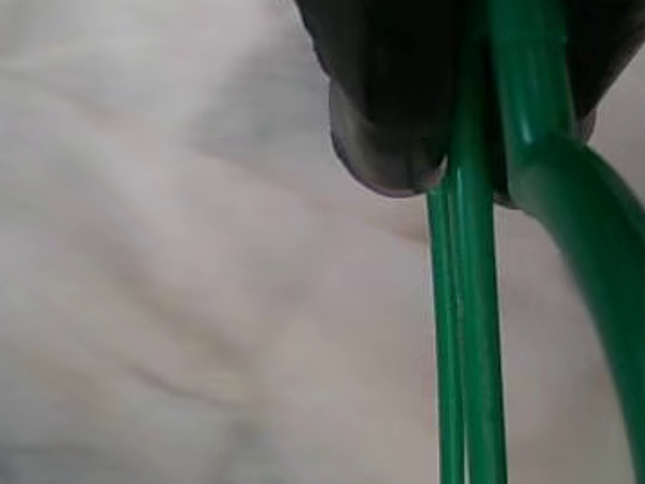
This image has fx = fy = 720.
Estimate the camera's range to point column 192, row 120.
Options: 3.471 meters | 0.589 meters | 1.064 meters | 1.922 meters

0.589 meters

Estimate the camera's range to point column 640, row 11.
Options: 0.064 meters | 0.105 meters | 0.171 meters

0.064 meters

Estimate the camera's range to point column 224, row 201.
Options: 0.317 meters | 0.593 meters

0.593 meters

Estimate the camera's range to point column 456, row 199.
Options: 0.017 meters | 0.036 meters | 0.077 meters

0.077 meters

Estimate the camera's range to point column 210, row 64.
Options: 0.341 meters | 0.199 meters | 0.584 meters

0.584 meters

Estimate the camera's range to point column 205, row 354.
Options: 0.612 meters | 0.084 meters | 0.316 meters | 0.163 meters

0.612 meters

